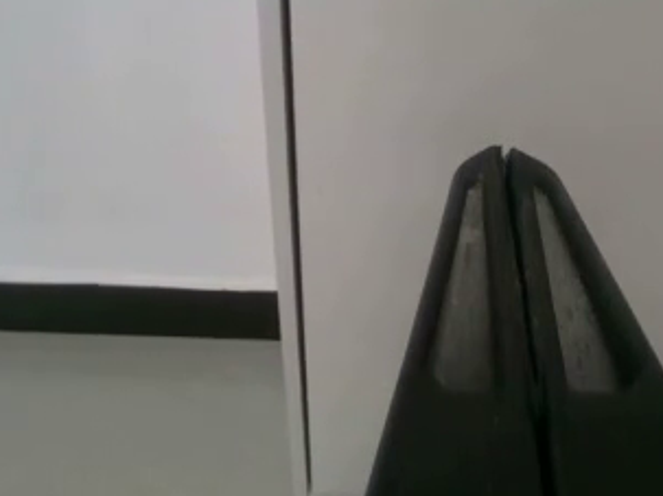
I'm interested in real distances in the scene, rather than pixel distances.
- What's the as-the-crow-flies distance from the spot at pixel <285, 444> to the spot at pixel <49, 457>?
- Roughly 21.0 cm.
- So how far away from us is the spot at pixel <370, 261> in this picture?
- Looks like 34.5 cm.
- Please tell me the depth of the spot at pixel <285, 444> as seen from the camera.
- The depth is 70.1 cm.
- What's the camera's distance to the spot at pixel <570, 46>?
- 26.7 cm, roughly.
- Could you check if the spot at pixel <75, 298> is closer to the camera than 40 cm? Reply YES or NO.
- NO.
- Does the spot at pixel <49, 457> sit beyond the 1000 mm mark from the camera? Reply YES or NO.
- NO.
